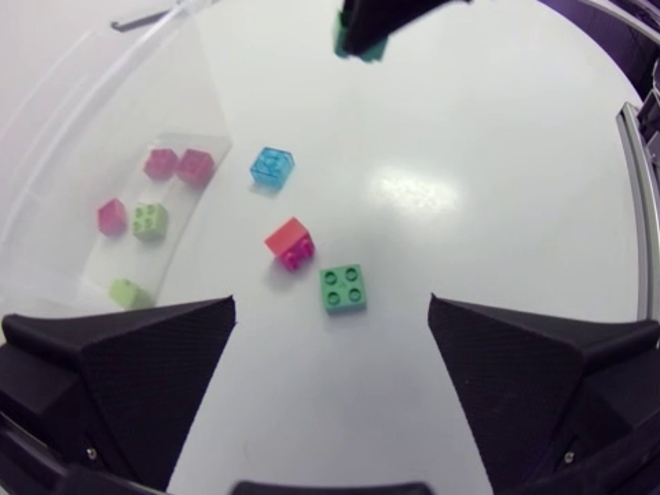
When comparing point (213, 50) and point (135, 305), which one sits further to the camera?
point (213, 50)

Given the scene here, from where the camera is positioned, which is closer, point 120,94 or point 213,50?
point 120,94

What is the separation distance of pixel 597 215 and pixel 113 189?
44.9 centimetres

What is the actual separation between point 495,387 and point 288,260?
7.59 inches

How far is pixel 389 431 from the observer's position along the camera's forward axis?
20.3cm

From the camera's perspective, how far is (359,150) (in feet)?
1.002

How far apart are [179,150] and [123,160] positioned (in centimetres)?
7.0

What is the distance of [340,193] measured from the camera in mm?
288

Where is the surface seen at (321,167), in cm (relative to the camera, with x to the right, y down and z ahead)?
(-0.9, -8.0, 30.3)

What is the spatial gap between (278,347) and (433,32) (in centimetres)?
49.6

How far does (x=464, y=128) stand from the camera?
11.96 inches

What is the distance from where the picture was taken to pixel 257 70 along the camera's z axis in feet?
1.275

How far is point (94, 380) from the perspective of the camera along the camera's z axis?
0.127ft

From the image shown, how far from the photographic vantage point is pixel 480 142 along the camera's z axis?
295mm

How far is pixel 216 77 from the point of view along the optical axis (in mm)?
396

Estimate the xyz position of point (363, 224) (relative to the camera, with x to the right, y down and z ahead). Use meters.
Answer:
(0.030, -0.020, 0.272)

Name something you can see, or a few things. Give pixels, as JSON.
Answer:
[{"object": "clear container", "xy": [55, 145]}]

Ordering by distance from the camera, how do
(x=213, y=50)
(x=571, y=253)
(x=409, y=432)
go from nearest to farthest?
(x=409, y=432) → (x=571, y=253) → (x=213, y=50)
